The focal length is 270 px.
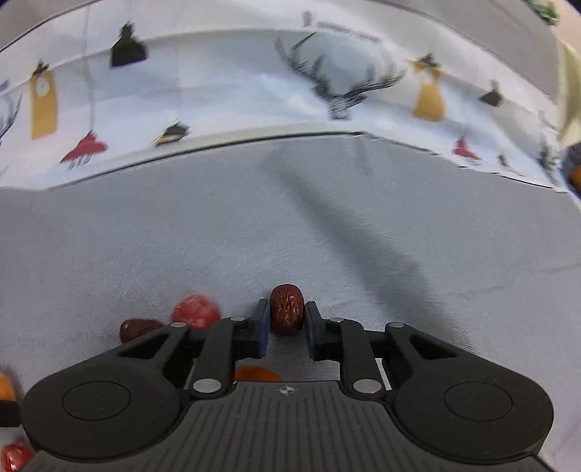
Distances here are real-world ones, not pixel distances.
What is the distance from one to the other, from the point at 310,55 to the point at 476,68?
0.997 feet

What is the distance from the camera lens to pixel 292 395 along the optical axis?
55mm

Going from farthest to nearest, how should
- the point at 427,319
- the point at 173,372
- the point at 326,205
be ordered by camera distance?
the point at 326,205 → the point at 427,319 → the point at 173,372

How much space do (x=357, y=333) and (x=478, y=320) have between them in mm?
139

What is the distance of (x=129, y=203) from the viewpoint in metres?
0.211

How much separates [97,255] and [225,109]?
0.782ft

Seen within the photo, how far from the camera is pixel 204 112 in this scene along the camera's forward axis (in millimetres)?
308

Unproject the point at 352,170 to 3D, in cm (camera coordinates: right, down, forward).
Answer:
(6.3, -7.2, 25.9)

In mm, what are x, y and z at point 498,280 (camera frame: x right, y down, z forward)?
(189, 34, 191)

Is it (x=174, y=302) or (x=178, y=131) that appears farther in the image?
(x=178, y=131)

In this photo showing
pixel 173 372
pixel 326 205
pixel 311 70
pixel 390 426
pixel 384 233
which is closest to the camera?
pixel 390 426

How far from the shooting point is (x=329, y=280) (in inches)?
7.08

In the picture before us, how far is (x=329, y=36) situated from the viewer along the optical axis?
27.5 cm

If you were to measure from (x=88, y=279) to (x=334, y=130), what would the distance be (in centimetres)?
30.1

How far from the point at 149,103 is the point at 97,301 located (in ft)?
0.890

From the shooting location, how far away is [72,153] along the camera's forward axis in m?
0.261

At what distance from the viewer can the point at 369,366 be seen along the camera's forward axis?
65 mm

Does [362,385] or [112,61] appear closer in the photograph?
[362,385]

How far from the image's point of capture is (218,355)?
7.1cm

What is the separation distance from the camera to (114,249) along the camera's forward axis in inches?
6.99

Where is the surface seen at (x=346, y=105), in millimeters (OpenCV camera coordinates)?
(81, -195, 344)

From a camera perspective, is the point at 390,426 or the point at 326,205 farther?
the point at 326,205

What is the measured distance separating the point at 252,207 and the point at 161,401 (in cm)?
18.5
